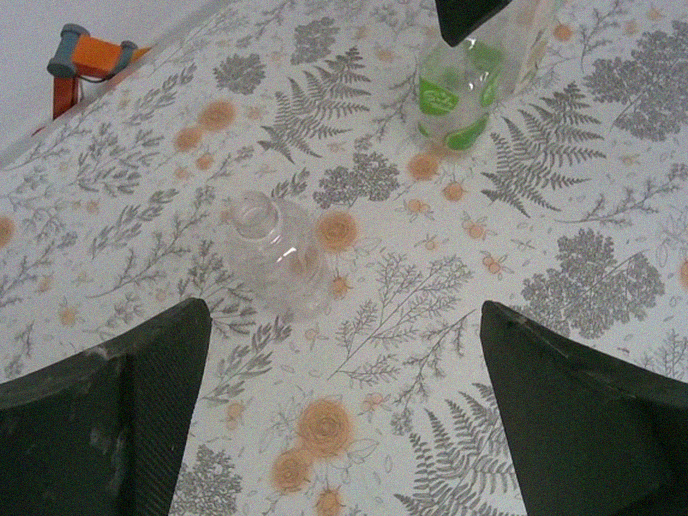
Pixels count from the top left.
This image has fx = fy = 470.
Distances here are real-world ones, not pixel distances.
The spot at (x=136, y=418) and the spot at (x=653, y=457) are 3.7 inches apart.
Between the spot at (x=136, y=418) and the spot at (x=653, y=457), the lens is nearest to the spot at (x=653, y=457).
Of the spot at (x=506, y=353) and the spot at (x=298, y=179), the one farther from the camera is the spot at (x=298, y=179).
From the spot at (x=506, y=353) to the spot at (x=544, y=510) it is 1.4 inches.
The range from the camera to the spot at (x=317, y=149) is 18.7 inches.
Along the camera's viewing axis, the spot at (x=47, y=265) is 18.4 inches out.
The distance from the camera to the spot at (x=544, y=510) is 3.9 inches.
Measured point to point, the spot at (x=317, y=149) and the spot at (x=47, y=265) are 11.7 inches apart.
